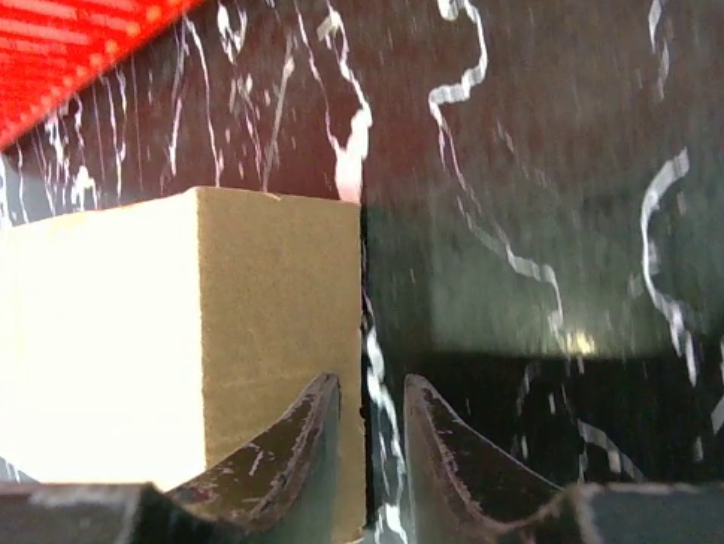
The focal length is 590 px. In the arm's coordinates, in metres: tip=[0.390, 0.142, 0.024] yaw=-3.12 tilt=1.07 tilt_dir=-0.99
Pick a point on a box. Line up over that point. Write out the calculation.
Box: pixel (155, 329)
Going straight down, the gripper lands at: (401, 388)
Offset right in the image ≈ -0.034 m
Offset up in the image ≈ 0.017 m
Image right, in the arm's axes = (cos(yaw), sin(yaw)) = (cos(-3.12), sin(-3.12)) = (-1.000, -0.022)
Image up, in the arm's axes = (-sin(yaw), cos(yaw)) = (0.022, -1.000)
Move = offset right * image right + offset up * image up = -0.034 * (-1.000, -0.022) + 0.017 * (0.022, -1.000) = (0.034, -0.016) m
New position = tip + move = (0.390, 0.142) + (0.034, -0.016) = (0.424, 0.126) m
Length of the move = sqrt(0.034^2 + (-0.016)^2) = 0.038 m
Lined up before the move (within 0.02 m)? 0.038 >= 0.02, so no
